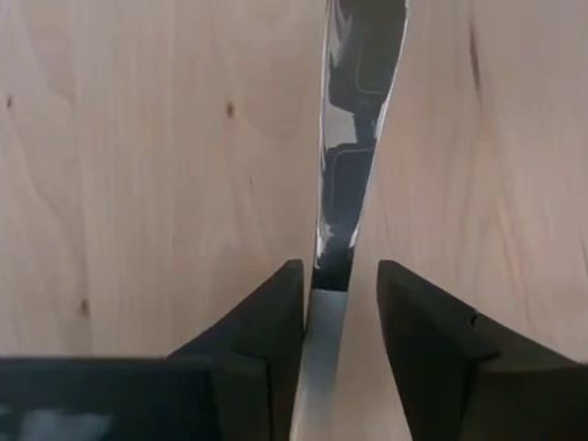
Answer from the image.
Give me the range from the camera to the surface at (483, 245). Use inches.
approx. 4.6 in
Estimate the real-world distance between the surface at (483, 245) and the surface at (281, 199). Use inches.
approx. 2.4 in
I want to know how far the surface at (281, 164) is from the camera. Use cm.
approx. 11.9 cm
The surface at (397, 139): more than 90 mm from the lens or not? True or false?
true
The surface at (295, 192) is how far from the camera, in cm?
approx. 11.8 cm
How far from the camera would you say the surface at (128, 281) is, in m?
approx. 0.111 m
